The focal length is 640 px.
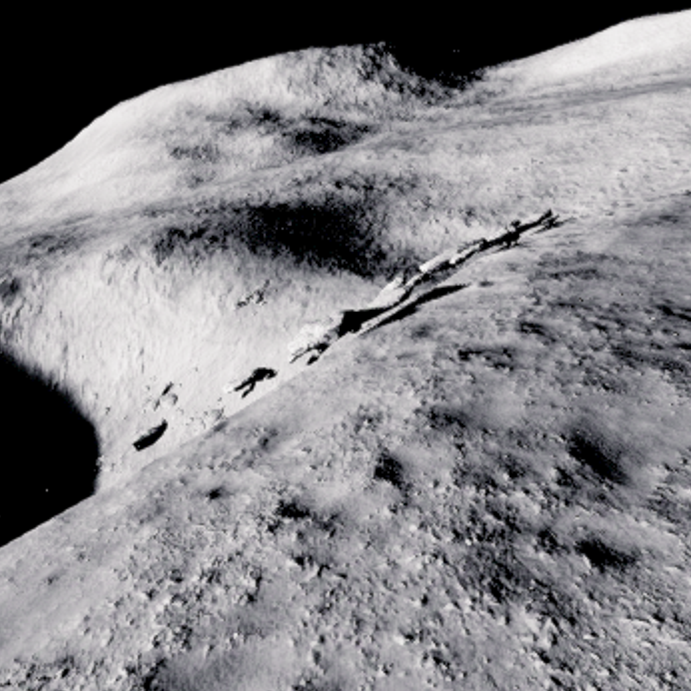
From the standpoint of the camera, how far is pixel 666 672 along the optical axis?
3561 millimetres

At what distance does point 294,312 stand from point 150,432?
53.0 metres

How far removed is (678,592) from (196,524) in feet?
14.4

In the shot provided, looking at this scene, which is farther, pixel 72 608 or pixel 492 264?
pixel 492 264

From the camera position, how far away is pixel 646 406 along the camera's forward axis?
6476mm

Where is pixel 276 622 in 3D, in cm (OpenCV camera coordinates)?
(-50, 199, 462)

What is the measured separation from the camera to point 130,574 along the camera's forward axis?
19.2 ft

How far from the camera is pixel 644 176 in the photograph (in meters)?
71.9

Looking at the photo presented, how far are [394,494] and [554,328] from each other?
4517 mm

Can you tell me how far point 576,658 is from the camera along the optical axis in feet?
12.4

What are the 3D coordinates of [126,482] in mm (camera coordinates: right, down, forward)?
(-2830, 1777, 8332)

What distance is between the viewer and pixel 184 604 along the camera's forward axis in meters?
5.11

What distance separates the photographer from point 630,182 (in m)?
72.0

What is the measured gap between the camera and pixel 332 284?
66.1 metres

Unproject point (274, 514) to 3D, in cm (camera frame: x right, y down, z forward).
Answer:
(-68, 162, 615)

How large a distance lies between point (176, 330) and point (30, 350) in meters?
17.9

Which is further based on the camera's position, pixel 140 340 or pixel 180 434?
pixel 140 340

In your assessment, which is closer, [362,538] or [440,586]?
[440,586]

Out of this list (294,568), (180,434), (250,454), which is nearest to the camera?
(294,568)

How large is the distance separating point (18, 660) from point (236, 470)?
3056mm

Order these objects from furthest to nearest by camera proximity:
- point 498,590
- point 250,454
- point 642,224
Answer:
point 642,224, point 250,454, point 498,590

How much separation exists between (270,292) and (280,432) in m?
60.3

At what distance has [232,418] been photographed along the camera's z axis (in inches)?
389
